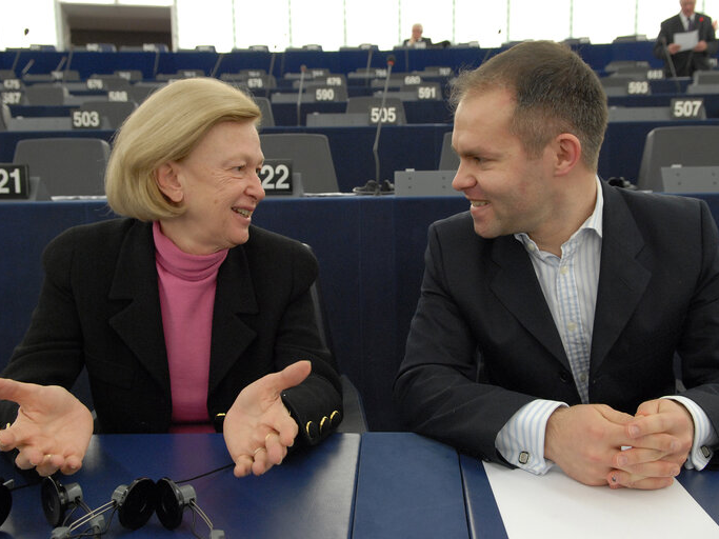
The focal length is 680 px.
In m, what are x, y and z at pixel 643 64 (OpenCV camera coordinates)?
(4.57, -3.29, 10.84)

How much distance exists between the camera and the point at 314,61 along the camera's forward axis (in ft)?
42.9

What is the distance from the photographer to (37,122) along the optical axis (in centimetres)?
512

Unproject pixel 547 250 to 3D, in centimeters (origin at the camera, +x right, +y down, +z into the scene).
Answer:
(37, -4, 134)

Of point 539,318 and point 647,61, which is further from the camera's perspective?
point 647,61

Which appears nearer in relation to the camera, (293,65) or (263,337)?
(263,337)

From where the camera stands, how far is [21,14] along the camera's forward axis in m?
16.4

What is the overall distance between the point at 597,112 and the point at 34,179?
1.63m

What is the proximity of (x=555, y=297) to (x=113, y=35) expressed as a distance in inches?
751

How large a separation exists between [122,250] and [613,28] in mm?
17778

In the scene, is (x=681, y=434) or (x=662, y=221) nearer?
(x=681, y=434)

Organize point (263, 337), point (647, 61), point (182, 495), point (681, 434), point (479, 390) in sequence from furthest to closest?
point (647, 61) → point (263, 337) → point (479, 390) → point (681, 434) → point (182, 495)

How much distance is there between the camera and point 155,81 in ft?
33.2

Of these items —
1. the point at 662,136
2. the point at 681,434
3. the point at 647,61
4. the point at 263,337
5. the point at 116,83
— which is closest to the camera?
the point at 681,434

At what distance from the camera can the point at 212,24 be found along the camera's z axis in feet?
56.2

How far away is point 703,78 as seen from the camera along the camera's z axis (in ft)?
23.4

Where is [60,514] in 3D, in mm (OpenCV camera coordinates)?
(-349, 286, 793)

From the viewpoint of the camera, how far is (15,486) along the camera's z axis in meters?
0.90

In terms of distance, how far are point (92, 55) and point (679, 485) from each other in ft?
45.8

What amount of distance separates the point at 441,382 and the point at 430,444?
0.17 metres

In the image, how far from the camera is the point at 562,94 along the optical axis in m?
1.21

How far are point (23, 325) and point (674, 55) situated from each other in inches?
338

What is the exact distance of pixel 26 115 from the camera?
6146 millimetres
